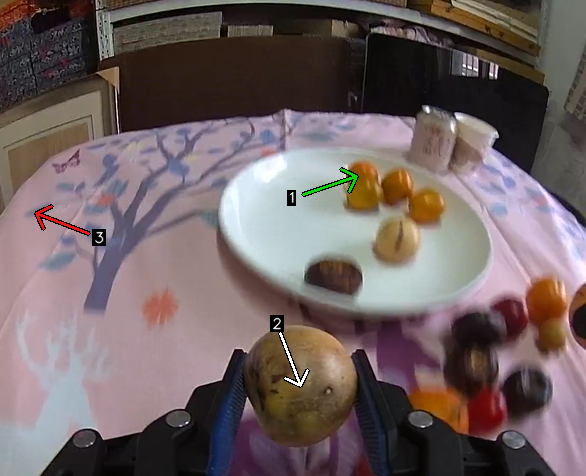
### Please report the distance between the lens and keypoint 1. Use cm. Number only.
32.7

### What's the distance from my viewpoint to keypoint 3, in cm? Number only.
32.1

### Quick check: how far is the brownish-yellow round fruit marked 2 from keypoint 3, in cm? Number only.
42.4

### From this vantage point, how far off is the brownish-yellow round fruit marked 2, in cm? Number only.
8.5

